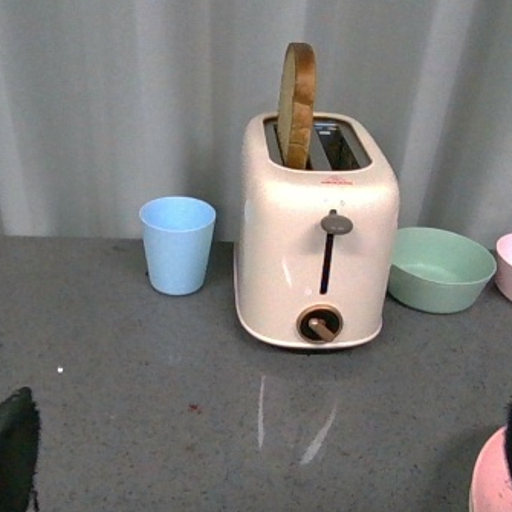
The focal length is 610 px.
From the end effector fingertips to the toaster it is 40.1cm.
